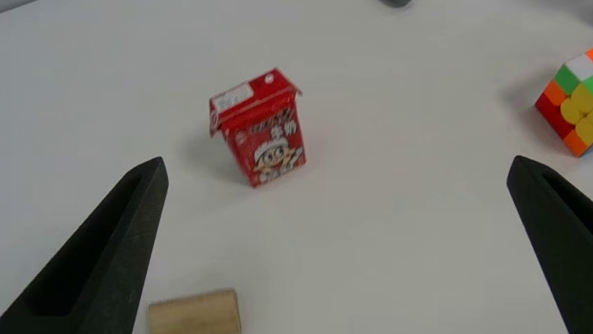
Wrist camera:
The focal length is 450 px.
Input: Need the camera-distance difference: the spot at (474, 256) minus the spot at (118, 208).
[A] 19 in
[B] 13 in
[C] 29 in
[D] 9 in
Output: D
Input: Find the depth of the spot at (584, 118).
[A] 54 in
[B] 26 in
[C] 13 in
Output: C
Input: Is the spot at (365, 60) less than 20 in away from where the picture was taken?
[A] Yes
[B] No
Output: A
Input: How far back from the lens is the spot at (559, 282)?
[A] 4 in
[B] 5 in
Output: A
